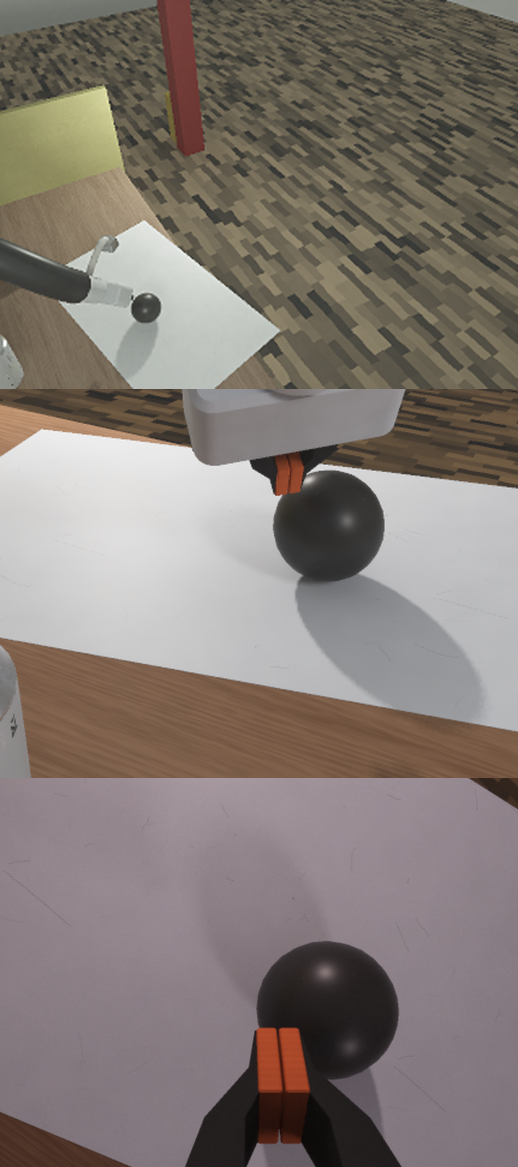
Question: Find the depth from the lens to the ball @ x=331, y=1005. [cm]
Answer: Roughly 13.0 centimeters.

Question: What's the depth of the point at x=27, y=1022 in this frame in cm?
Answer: Roughly 16.9 centimeters.

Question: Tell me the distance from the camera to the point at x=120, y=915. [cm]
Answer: Roughly 18.0 centimeters.

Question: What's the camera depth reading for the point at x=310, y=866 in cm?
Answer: Roughly 20.1 centimeters.

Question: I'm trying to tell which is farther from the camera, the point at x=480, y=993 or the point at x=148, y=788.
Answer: The point at x=480, y=993.

